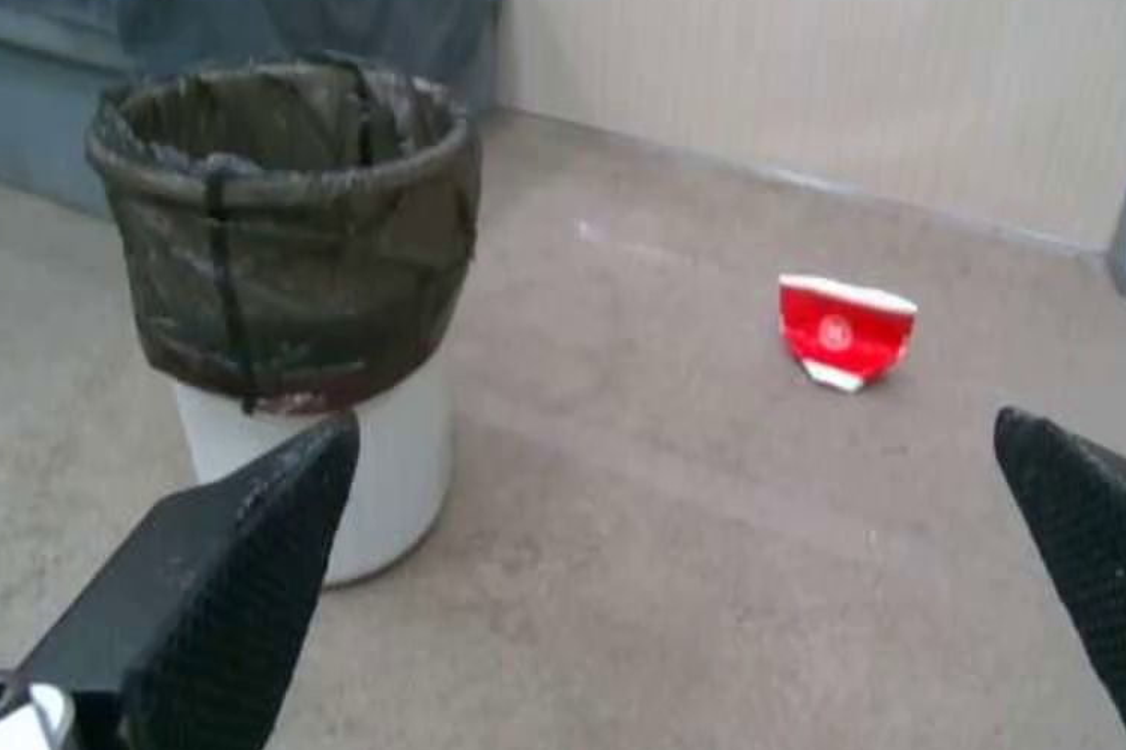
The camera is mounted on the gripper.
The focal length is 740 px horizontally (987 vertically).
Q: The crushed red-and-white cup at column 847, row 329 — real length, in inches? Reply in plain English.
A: Lengthwise, the crushed red-and-white cup at column 847, row 329 comes in at around 5.4 inches.
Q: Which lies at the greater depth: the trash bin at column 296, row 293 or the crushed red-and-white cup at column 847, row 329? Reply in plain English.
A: Seen from the camera, of the trash bin at column 296, row 293 and the crushed red-and-white cup at column 847, row 329 the further one is the crushed red-and-white cup.
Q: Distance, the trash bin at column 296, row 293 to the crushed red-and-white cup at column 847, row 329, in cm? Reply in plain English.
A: Straight-line distance, the trash bin at column 296, row 293 to the crushed red-and-white cup at column 847, row 329: 60.1 centimetres.
